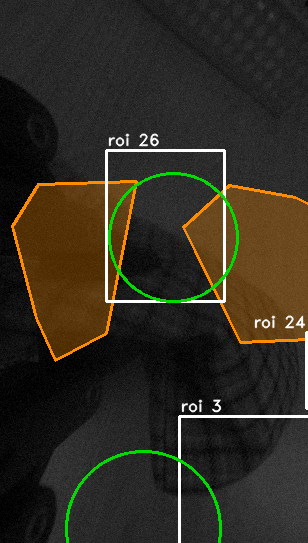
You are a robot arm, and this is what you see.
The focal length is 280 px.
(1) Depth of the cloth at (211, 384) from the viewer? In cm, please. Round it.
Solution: 8 centimetres
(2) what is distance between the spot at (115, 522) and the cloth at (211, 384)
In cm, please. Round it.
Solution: 14 centimetres
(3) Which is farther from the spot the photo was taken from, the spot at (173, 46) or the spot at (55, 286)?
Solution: The spot at (173, 46)
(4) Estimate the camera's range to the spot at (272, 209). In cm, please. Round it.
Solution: 30 centimetres
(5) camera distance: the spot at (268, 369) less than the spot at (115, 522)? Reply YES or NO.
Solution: YES
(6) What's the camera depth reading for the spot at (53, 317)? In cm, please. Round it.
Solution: 7 centimetres
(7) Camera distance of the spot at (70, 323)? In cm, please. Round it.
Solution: 7 centimetres
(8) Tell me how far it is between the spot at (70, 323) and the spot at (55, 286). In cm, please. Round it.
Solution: 1 centimetre
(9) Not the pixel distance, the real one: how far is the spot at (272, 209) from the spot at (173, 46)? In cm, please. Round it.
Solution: 20 centimetres
